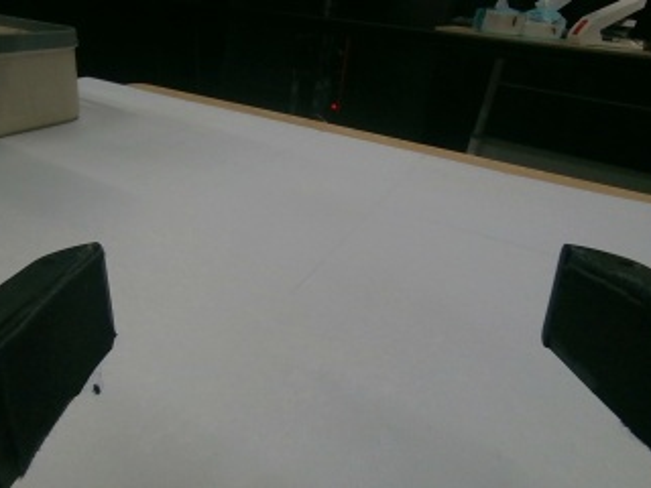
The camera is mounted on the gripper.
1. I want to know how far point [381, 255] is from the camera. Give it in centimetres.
29 centimetres.
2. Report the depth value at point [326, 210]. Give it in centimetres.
33 centimetres.
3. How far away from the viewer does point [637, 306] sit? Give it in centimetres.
7 centimetres.
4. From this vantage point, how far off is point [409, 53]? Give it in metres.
1.65 metres.
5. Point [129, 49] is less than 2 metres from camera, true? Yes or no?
Yes.
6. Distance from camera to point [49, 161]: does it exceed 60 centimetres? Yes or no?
No.
